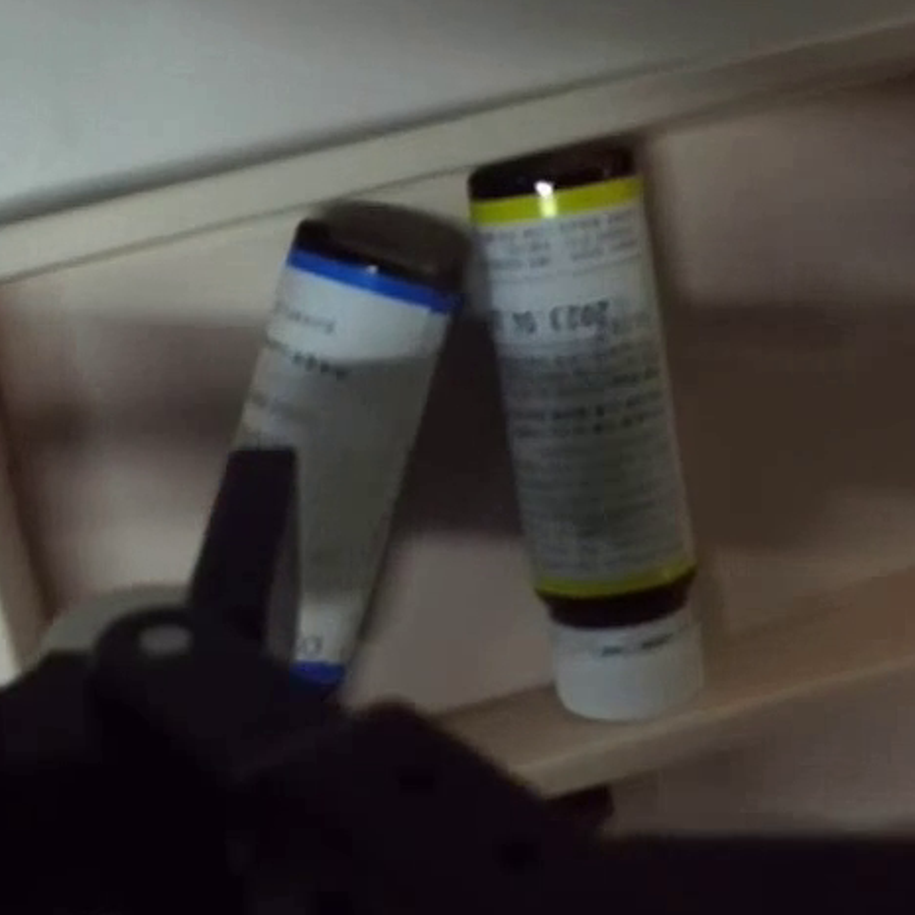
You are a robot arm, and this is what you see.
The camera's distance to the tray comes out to 19.3cm.
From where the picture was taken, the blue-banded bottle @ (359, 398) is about 18.8cm away.
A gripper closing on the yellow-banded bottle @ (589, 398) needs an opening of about 2.3cm.
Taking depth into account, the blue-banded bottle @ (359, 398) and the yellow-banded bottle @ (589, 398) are 3.1cm apart.
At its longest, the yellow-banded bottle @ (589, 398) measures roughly 8.0cm.
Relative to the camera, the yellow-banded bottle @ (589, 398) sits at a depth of 19.2cm.
